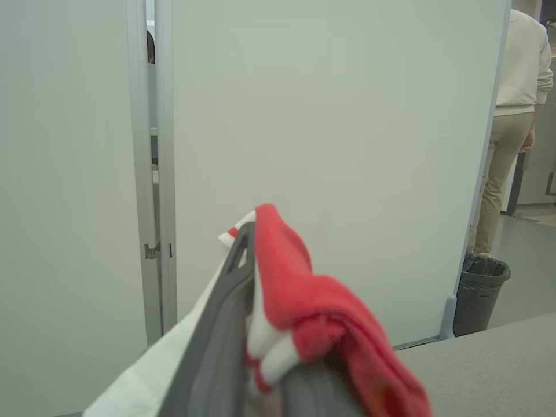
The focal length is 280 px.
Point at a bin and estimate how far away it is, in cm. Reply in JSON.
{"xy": [482, 295], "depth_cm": 101.7}
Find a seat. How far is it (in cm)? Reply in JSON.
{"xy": [519, 359], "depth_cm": 48.4}
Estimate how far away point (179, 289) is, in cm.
70.0
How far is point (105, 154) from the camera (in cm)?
58.9
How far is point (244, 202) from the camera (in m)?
0.70
